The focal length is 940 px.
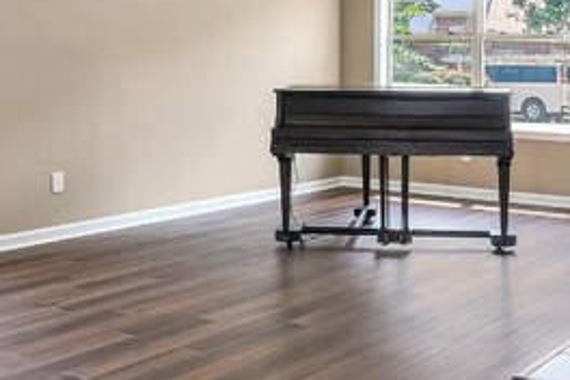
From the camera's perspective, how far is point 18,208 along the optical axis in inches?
239

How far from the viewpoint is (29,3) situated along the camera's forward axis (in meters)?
5.99

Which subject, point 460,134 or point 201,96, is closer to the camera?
point 460,134

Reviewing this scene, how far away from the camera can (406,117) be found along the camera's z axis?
5.39 metres

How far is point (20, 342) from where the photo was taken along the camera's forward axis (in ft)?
13.2

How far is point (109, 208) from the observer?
6631 mm

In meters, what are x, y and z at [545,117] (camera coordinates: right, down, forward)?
(2.14, -0.59, 7.60)

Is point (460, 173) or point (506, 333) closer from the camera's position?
point (506, 333)

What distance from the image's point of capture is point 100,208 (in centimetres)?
658

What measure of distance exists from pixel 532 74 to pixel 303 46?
199cm

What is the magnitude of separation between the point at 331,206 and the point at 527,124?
179cm

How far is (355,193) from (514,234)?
90.0 inches

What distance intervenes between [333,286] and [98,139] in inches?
94.7

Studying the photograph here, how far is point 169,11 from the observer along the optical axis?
6.92 meters

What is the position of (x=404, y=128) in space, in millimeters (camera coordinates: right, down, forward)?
(692, -355, 5391)

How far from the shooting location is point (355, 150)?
5.48 meters

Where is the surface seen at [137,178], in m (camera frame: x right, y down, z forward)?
(-1.04, -0.09, 6.81)

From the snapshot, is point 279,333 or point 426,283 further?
point 426,283

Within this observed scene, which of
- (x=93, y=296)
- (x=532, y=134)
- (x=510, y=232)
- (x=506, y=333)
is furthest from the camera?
(x=532, y=134)

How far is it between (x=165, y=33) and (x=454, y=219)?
250 cm

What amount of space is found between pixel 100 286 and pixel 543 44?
14.2ft

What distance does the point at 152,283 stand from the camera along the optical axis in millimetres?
5004

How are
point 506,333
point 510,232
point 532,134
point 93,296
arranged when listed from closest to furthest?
point 506,333 → point 93,296 → point 510,232 → point 532,134
